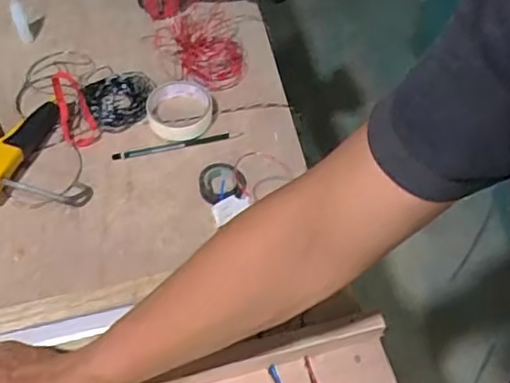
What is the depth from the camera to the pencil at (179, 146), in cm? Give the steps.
Edge pixels: (111, 157), (232, 135)
Actual size parallel to the image plane ≈ 15.7 cm
Size in the image = √((232 - 111)² + (157 - 135)²) = 123 px
Focal length ≈ 600 px
Distance = focal length · actual size / size in the image = 600 · 15.7 / 123 = 76.6 cm
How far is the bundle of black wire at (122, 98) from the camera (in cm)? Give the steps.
Edge pixels: (91, 113), (153, 87)
Actual size parallel to the image plane ≈ 9.0 cm
Size in the image = √((153 - 91)² + (113 - 87)²) = 67 px
Distance = focal length · actual size / size in the image = 600 · 9.0 / 67 = 80.6 cm
